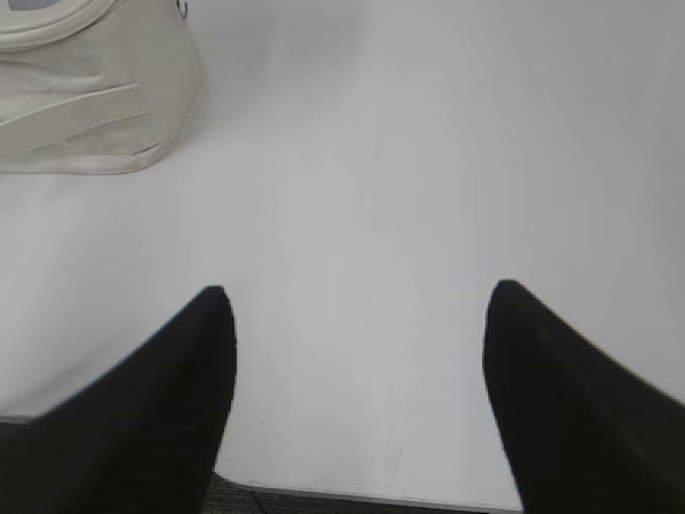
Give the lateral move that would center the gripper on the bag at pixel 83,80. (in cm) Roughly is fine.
Close to 16 centimetres left.
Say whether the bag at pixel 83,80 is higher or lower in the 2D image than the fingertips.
The bag at pixel 83,80 is higher in the 2D image.
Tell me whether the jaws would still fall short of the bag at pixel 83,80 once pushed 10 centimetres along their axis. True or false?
true
